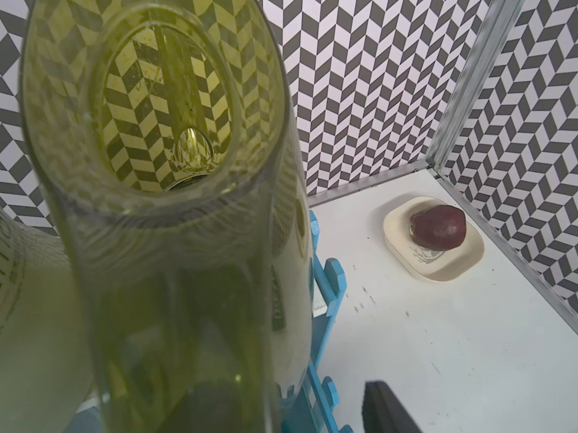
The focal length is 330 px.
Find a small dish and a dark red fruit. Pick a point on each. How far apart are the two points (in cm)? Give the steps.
Small dish: pixel (438, 266), depth ≈ 53.9 cm
Dark red fruit: pixel (438, 226), depth ≈ 52.7 cm
Offset in the image plane ≈ 6.4 cm
Depth offset = 53.9 - 52.7 = 1.2 cm
Total distance = √(offset in the image plane² + depth offset²) = √(6.4² + 1.2²) = 6.5 cm
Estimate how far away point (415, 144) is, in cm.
70.1
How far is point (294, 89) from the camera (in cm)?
48.7
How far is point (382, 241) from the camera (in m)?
0.573
